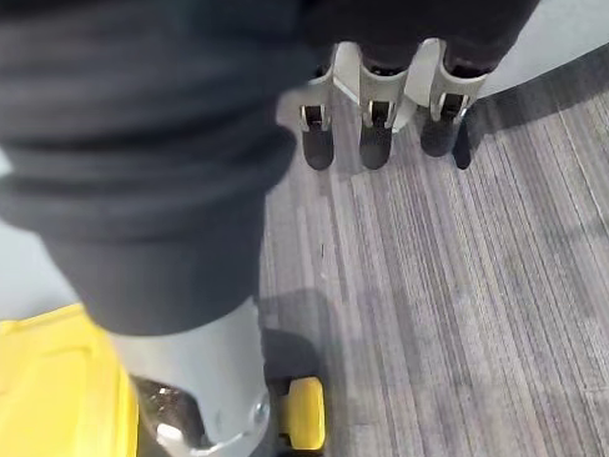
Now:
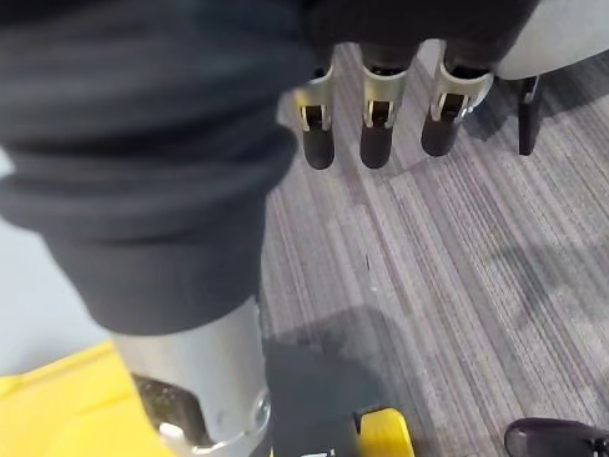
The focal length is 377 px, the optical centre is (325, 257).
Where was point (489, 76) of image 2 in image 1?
on the gripper
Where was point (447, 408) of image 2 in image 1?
[358, 384]
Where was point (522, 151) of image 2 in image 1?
[459, 165]
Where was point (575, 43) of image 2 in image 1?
hidden
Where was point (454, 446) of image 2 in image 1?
[359, 414]
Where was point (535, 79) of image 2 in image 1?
hidden
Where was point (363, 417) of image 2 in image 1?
[293, 382]
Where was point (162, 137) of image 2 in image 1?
on the gripper
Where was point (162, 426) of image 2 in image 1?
on the gripper
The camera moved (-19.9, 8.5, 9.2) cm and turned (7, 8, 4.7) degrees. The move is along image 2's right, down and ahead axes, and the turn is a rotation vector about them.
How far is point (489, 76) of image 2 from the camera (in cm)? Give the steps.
In image 1: it moves with the camera, so can't triangulate
Depth by eye: about 12.8 cm
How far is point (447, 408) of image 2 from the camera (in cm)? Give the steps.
In image 1: (358, 384)
Lens distortion: small
Without the rotation = (358, 384) rotated by (-7, -8, -4.7) degrees = (318, 436)
Parallax in x = 318 - 447 = -129 px
Pixels from centre = 318 - 325 = -7 px
Depth = (focal length * move right - pixels from centre * move ahead) / parallax = (377 * (-19.9) - (-7) * 9.2) / (-129) = (-7502.3 - (-64.4)) / (-129) = -7437.9 / (-129) = 57.7 cm
